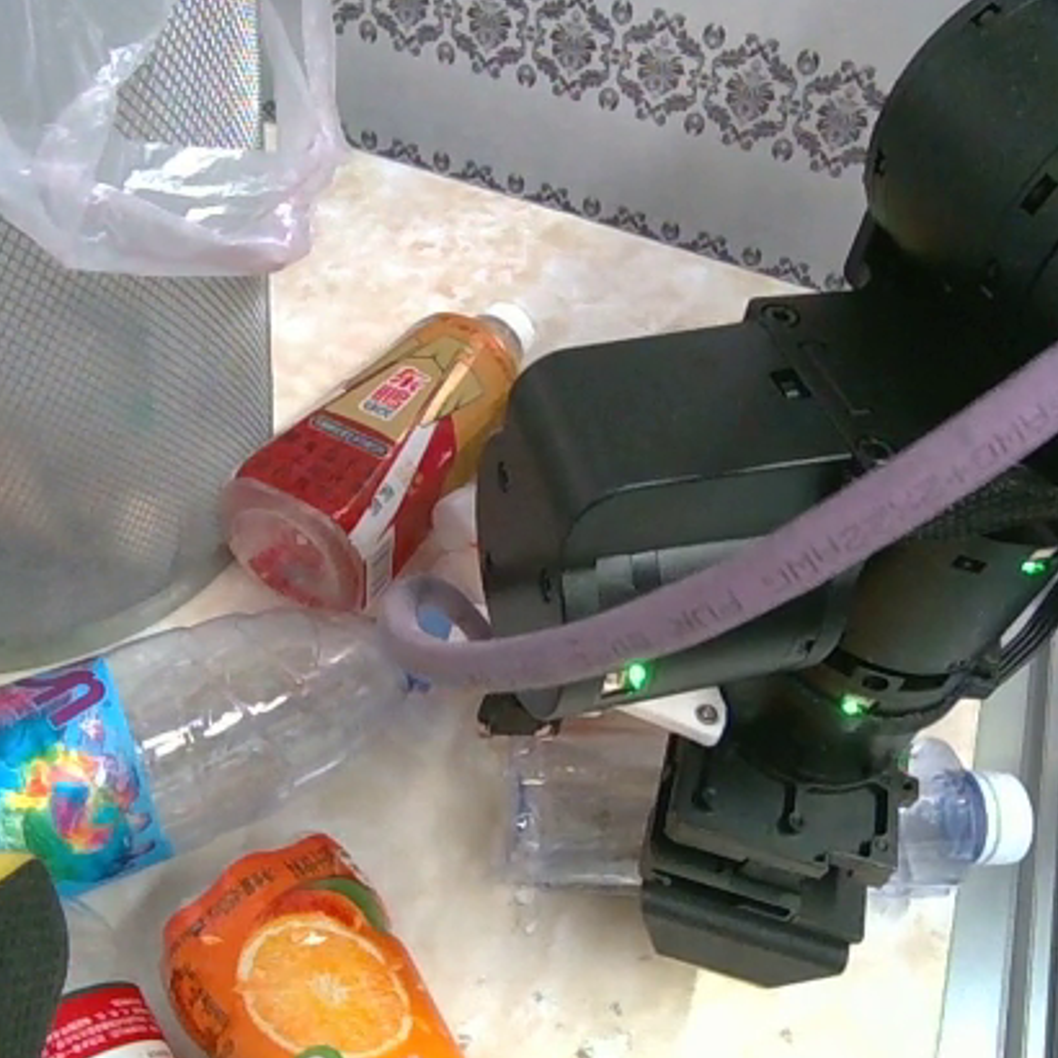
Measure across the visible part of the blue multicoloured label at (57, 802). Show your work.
Actual size ≈ 6.6 cm
Edge pixels: (17, 681), (86, 889)
Size in pixels = √((86 − 17)² + (889 − 681)²) = 219 px
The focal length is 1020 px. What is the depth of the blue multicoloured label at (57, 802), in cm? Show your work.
Distance from the camera = focal length × actual size / size in pixels = 1020 × 6.6 / 219 = 30.7 cm
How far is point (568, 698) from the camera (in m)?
0.18
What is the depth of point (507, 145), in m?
0.72
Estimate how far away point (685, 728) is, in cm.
24.8
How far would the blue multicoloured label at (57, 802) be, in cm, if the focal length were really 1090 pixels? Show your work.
Distance from the camera = focal length × actual size / size in pixels = 1090 × 6.6 / 219 = 32.8 cm
